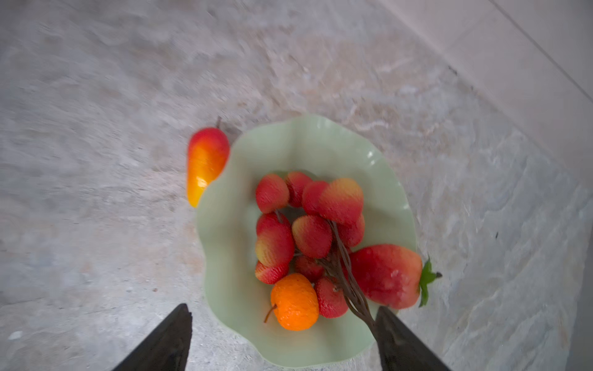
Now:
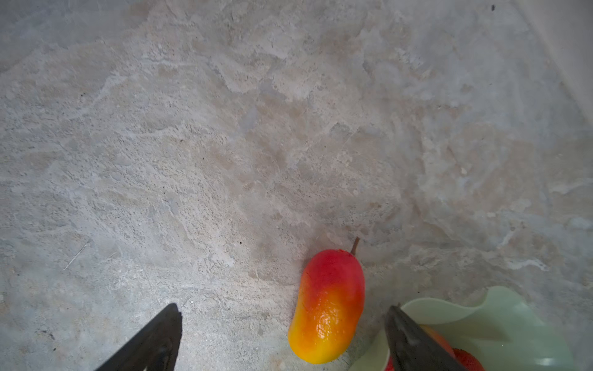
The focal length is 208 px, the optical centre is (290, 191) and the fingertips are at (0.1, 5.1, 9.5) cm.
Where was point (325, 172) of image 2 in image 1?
[196, 88]
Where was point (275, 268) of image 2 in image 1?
[173, 161]
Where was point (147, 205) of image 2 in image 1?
[58, 134]
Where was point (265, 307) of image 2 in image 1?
[171, 190]
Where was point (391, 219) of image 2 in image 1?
[257, 112]
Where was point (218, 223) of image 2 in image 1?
[119, 137]
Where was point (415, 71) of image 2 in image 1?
[249, 8]
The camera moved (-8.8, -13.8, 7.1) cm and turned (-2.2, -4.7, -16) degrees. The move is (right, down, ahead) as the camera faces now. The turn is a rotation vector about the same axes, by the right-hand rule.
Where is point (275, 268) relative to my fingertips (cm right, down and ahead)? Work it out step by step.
In image 1: (173, 161)
Lens distortion: small
Corrected for the turn = (173, 161) rotated by (2.2, 4.7, 16) degrees = (207, 126)
Disparity in y = 126 - 268 = -142 px
Pixels from centre = 126 - 191 = -65 px
Depth = (focal length · move down - pixels from centre · move ahead) / disparity = (208 · (-13.8) - (-65) · 7.1) / (-142) = (-2870.4 - (-461.5)) / (-142) = -2408.9 / (-142) = 17.0 cm
Right of the camera ≈ -1.2 cm
Down from the camera ≈ 5.8 cm
From the fingertips = (right, down, depth) - fingertips = (-1.2, 5.8, 17.0) - (0.1, 5.1, 9.5) = (-1.3, 0.7, 7.5) cm
Between the fingers? no
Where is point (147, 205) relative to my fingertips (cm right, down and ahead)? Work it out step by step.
In image 1: (58, 134)
Lens distortion: small
Corrected for the turn = (58, 134) rotated by (2.2, 4.7, 16) degrees = (113, 74)
Disparity in y = 74 - 205 = -131 px
Pixels from centre = 74 - 191 = -117 px
Depth = (focal length · move down - pixels from centre · move ahead) / disparity = (208 · (-13.8) - (-117) · 7.1) / (-131) = (-2870.4 - (-830.7)) / (-131) = -2039.7 / (-131) = 15.6 cm
Right of the camera = (x - centre x) · depth / focal length = (147 - 290) · 15.6 / 208 = -10.7 cm
Down from the camera = (y - centre y) · depth / focal length = (205 - 191) · 15.6 / 208 = 1.1 cm
From the fingertips = (right, down, depth) - fingertips = (-10.7, 1.1, 15.6) - (0.1, 5.1, 9.5) = (-10.8, -4.0, 6.1) cm
Between the fingers? no
